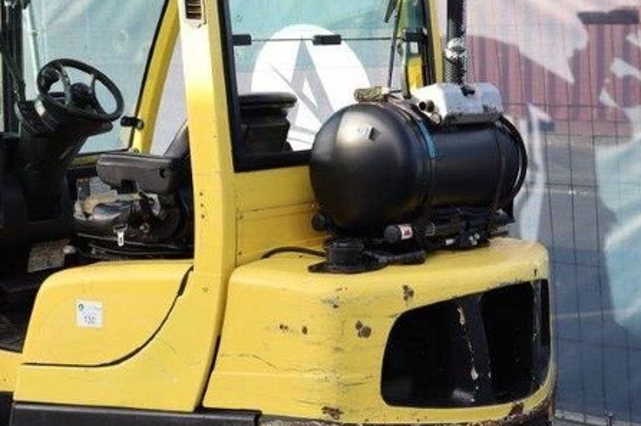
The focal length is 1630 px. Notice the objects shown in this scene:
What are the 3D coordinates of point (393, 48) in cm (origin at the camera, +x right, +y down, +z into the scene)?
(27, -61, 605)

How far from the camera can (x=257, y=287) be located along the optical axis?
201 inches

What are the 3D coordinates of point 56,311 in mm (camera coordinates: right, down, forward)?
(-932, 350, 5699)

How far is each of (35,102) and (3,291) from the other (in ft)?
2.56

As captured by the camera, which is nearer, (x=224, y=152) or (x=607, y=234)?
(x=224, y=152)

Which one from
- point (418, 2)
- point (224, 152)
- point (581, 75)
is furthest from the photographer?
point (581, 75)

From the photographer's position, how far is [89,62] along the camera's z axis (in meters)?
6.89

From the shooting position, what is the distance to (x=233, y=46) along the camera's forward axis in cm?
520

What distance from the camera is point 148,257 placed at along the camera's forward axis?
5681mm

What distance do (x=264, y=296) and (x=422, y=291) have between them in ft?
1.61

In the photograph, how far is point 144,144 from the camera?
7.07 meters

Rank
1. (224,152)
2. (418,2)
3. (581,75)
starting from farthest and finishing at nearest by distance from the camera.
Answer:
(581,75)
(418,2)
(224,152)

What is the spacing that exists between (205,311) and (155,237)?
50 centimetres

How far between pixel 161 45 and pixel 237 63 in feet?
5.90

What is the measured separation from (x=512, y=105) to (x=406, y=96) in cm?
240

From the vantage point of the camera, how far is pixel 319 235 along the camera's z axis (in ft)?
18.0

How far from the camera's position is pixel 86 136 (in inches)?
263

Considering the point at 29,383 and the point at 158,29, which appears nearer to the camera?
the point at 29,383

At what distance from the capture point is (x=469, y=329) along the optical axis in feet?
17.2

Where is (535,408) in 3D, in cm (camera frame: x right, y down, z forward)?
(71, 65, 547)

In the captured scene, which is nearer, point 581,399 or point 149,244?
point 149,244

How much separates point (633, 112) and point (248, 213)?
277 centimetres

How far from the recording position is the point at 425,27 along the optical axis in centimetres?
614
